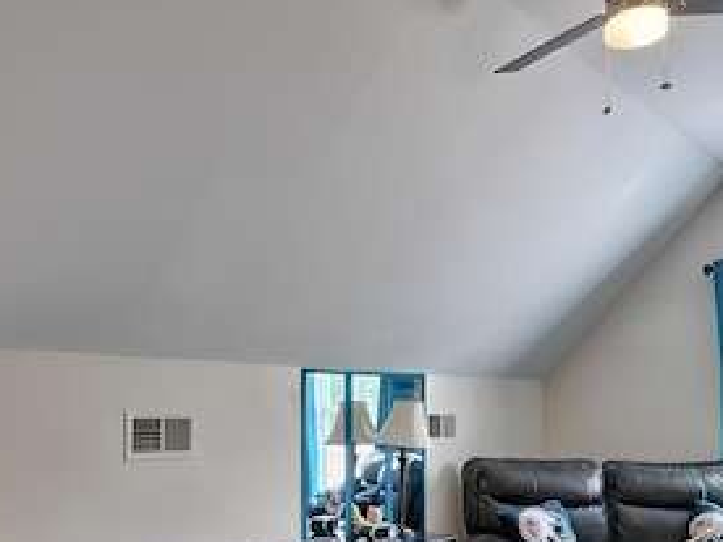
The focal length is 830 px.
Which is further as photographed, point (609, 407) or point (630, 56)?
point (609, 407)

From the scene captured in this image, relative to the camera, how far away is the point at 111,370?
3.54 m

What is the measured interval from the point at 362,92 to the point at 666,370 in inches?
147

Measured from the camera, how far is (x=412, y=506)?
16.7 ft

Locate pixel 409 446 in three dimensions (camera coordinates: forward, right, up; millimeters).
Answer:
(4663, 264, -999)

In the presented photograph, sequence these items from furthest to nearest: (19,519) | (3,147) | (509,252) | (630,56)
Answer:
(509,252) > (630,56) > (19,519) > (3,147)

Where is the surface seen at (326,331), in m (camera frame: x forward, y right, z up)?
(4.28, -0.19, -0.32)

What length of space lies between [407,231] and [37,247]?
176 centimetres

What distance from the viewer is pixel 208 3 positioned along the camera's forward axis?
8.22 feet

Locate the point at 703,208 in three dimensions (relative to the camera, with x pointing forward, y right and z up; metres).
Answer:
(5.89, 2.31, 0.41)

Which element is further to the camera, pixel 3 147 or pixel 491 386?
pixel 491 386

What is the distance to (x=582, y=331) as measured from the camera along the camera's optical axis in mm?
6270

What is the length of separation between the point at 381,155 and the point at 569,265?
2.21 metres

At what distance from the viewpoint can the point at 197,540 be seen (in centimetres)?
382

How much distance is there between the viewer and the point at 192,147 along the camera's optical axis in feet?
9.51

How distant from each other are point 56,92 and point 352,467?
3030 mm

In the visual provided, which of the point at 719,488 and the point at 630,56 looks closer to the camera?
the point at 630,56

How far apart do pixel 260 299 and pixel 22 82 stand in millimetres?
1634

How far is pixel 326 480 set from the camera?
4658 mm

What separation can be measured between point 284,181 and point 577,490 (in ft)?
10.1

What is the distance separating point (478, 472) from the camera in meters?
5.22

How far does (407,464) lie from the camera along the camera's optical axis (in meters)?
5.10

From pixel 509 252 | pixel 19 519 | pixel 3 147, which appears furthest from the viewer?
pixel 509 252
